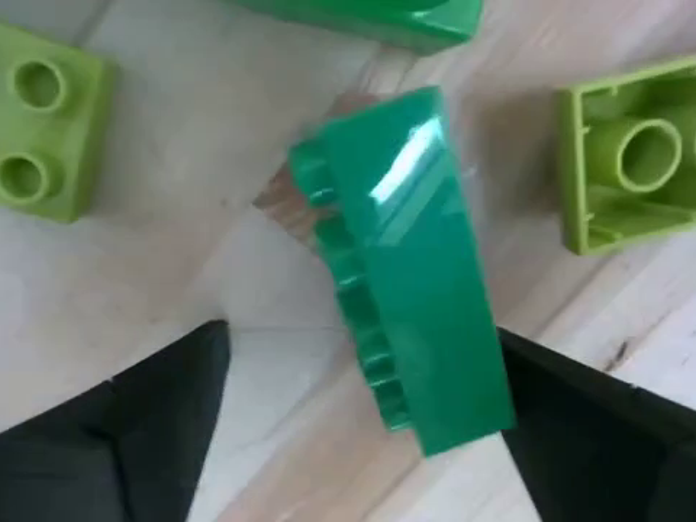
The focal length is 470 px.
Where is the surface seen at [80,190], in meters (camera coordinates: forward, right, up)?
(0.083, -0.050, 0.013)

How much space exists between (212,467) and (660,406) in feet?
0.304

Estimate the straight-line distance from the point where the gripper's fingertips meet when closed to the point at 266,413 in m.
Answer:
0.028

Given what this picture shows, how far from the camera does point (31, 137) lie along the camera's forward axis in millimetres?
76

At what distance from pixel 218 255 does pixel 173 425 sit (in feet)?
0.117

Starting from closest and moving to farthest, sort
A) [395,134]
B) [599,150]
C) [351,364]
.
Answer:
[395,134] < [599,150] < [351,364]

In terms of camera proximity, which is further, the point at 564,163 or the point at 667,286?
the point at 667,286

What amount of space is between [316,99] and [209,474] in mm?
91

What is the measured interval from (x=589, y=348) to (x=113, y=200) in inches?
4.60

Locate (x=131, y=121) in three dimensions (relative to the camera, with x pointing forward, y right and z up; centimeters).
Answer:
(8.5, -4.1, 2.6)

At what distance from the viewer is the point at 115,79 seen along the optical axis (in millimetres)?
82

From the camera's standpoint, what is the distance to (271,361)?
0.106m

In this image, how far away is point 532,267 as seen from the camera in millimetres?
112

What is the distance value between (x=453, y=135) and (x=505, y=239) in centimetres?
2.7

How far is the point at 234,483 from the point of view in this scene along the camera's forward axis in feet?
0.375

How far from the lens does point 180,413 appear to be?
0.076 meters

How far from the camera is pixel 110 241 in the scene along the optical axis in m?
0.091

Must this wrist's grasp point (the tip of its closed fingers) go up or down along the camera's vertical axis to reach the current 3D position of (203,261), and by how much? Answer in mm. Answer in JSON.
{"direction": "up", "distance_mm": 19}

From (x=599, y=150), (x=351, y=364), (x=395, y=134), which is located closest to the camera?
(x=395, y=134)

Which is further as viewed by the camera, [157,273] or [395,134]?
[157,273]

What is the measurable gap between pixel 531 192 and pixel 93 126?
90 mm

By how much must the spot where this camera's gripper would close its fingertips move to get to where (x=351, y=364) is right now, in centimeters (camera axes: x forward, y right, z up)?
(0.1, -0.1, -0.5)

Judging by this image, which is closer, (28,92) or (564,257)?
(28,92)

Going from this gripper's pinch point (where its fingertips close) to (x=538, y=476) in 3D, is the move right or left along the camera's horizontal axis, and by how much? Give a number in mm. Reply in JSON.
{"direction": "right", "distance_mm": 32}

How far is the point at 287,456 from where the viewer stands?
11.5 centimetres

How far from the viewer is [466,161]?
0.101 meters

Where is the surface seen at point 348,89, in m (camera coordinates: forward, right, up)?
(0.092, 0.000, 0.033)
